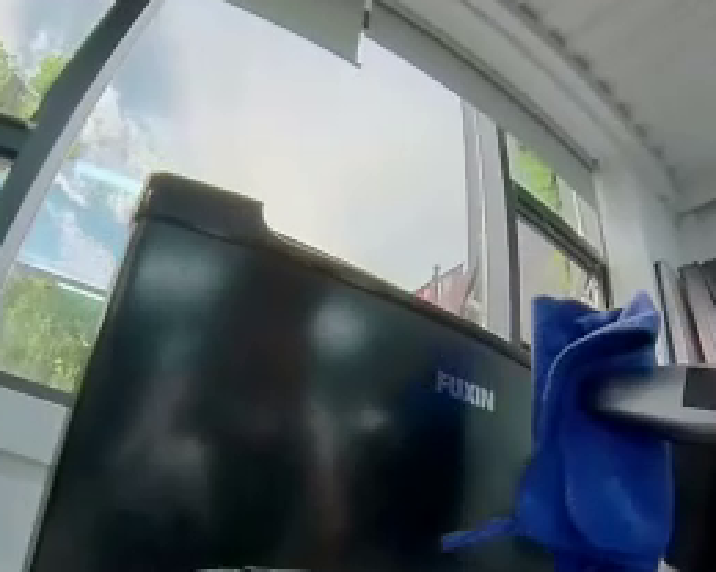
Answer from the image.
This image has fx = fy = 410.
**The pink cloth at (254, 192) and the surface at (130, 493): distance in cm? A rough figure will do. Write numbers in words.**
can't see any pink cloth

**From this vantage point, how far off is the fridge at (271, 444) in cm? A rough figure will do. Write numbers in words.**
eighteen centimetres

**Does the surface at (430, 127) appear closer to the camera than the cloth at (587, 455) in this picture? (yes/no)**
no

